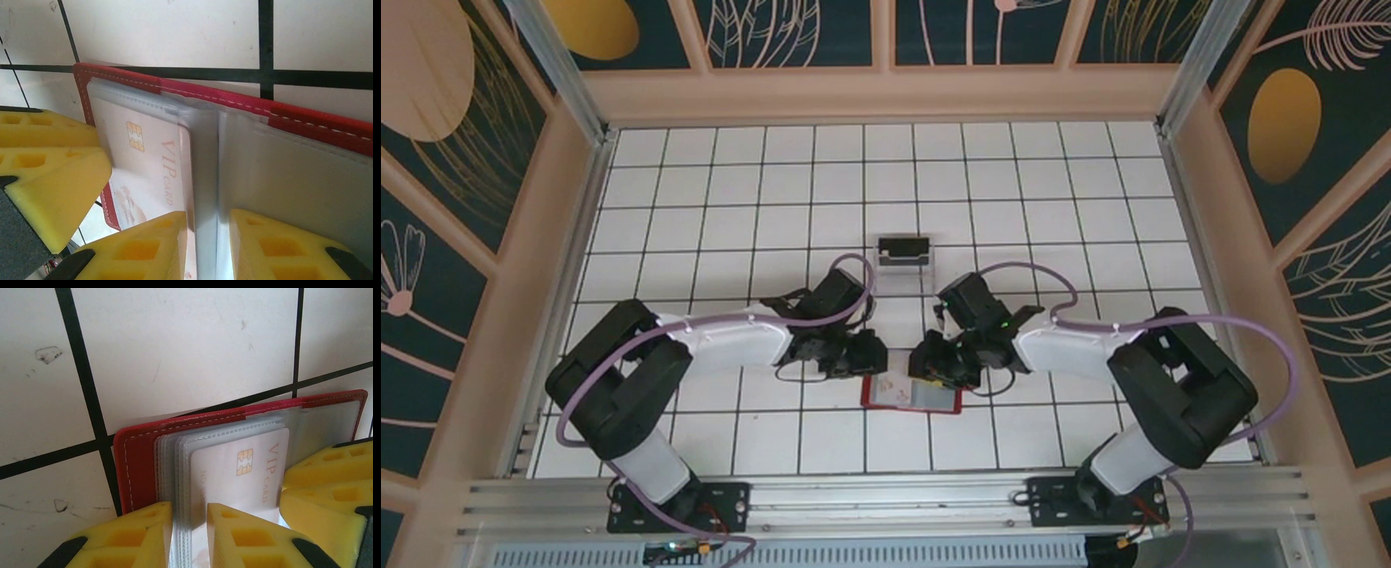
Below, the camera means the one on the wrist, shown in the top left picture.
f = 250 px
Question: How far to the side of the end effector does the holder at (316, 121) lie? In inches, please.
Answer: Looks like 1.0 in to the right.

